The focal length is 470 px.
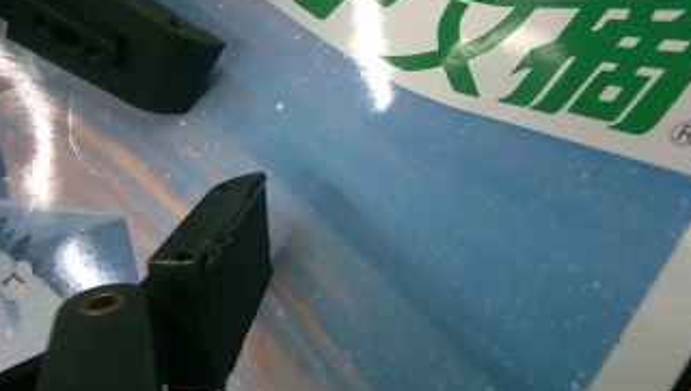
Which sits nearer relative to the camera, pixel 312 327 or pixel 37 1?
pixel 312 327

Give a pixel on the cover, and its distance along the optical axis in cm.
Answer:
(517, 210), 9.0 cm

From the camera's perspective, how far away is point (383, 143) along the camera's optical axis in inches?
4.62

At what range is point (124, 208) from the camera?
0.153 metres

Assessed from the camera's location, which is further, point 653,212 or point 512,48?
point 512,48

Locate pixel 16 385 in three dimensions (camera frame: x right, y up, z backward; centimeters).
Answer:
(-4.3, -2.5, -6.5)

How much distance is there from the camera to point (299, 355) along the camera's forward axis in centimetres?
10.0

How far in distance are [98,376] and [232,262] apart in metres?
0.027

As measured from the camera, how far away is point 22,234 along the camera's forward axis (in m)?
0.157

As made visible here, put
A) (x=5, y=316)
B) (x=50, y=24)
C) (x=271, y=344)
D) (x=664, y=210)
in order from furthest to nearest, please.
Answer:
(x=50, y=24) → (x=5, y=316) → (x=271, y=344) → (x=664, y=210)

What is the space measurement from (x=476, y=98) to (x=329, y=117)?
0.045 m

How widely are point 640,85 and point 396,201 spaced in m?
0.055

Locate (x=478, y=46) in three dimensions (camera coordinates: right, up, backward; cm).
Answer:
(3.6, 4.0, -12.4)

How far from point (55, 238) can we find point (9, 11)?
3.00 inches

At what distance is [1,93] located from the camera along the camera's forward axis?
0.644 feet

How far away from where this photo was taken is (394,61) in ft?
0.465

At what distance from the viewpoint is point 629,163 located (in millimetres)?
84

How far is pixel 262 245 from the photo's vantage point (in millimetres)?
94
